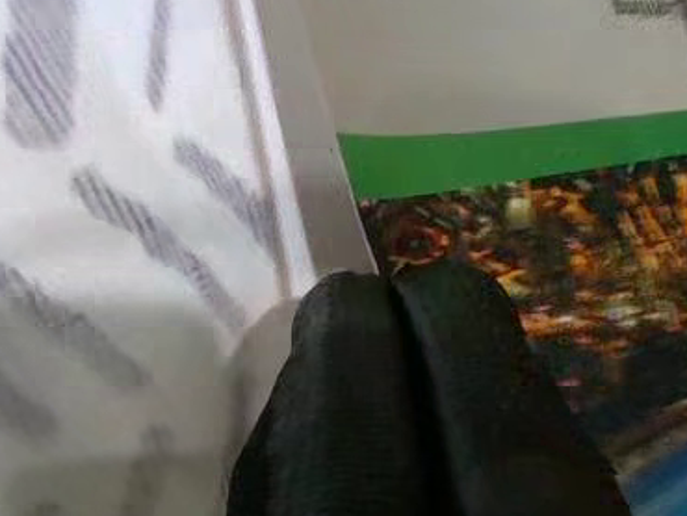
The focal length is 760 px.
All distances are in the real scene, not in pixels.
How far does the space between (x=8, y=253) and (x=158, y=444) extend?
0.030 meters

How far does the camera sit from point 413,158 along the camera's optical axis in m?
0.117

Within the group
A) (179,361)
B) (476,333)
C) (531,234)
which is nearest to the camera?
(476,333)

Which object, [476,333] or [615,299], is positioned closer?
[476,333]

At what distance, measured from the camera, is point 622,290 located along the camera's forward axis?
0.445ft

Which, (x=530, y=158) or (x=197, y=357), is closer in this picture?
(x=197, y=357)

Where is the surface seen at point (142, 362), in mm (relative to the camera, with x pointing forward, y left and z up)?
(96, 26, -13)

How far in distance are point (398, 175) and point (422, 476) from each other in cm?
6.1

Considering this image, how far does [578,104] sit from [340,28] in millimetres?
49

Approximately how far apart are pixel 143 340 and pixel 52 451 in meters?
0.017

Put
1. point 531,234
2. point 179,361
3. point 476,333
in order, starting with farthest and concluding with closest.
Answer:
point 531,234
point 179,361
point 476,333

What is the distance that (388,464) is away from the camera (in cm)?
6.1

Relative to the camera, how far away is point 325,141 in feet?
0.364

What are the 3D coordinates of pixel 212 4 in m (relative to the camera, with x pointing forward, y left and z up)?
(0.106, 0.019, 0.036)

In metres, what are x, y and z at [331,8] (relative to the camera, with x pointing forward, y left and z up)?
(0.113, 0.002, 0.038)

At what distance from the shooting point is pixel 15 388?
0.089m

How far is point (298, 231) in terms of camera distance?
108mm

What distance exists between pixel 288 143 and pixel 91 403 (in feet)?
0.146

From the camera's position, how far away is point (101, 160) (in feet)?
0.317

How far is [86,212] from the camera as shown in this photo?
9.5cm

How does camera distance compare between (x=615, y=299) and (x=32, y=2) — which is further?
(x=615, y=299)

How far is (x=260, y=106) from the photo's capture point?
107mm
